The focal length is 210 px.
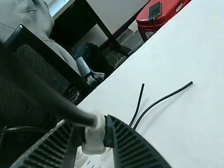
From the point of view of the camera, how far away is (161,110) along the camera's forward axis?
31.4 centimetres

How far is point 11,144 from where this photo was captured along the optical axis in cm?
81.6

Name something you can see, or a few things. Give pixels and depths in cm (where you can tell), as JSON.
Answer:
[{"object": "thick black lead", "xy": [11, 71]}, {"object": "white plug", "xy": [95, 141], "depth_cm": 12.2}]

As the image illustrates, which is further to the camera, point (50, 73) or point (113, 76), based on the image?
point (50, 73)

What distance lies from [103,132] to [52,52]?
0.538 meters

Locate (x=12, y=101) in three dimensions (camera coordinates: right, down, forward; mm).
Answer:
(-323, 56, 671)

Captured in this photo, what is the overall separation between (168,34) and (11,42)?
0.392m

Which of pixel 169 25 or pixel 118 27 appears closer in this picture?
pixel 169 25

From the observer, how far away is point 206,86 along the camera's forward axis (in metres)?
0.296

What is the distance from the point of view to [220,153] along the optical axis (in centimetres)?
22.9

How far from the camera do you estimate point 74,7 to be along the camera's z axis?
165.5 centimetres

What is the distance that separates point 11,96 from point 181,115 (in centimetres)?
55.5

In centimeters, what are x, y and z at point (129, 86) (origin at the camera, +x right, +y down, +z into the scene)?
(3.3, 0.5, 39.2)

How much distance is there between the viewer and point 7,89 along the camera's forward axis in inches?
25.05

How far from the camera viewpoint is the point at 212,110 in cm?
26.8

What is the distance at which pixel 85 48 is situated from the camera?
1173mm

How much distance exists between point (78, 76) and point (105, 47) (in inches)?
55.28

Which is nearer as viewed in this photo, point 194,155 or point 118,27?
point 194,155
